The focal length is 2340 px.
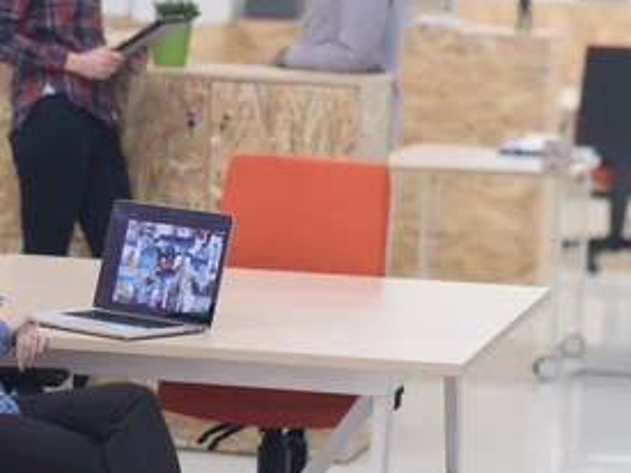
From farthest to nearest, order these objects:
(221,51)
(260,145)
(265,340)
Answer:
(221,51)
(260,145)
(265,340)

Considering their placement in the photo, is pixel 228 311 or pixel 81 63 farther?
pixel 81 63

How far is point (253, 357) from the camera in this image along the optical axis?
447 cm

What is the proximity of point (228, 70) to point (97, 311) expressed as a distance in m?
2.23

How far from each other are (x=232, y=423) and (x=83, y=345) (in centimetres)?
98

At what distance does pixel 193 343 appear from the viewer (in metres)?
4.52

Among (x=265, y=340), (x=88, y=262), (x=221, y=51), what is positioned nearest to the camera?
(x=265, y=340)

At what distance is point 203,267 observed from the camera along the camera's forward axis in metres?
4.72

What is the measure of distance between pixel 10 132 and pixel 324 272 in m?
1.44

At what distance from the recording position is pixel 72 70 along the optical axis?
21.6 ft

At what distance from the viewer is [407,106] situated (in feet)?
35.3

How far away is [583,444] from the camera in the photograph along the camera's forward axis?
742 centimetres

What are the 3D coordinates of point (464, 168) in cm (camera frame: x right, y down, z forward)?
(50, -23, 784)

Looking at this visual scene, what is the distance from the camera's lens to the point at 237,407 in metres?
5.41

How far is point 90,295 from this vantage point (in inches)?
203

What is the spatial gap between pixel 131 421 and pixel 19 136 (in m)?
2.43

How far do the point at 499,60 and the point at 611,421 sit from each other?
316 cm

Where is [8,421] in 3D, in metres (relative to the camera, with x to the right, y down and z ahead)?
(-0.58, 0.35, 4.39)

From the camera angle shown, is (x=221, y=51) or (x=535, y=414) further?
(x=221, y=51)

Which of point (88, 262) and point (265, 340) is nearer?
point (265, 340)

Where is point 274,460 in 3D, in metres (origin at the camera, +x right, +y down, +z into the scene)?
(-0.10, 0.54, 5.67)

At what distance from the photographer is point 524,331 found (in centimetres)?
962

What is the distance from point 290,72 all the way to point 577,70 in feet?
24.3
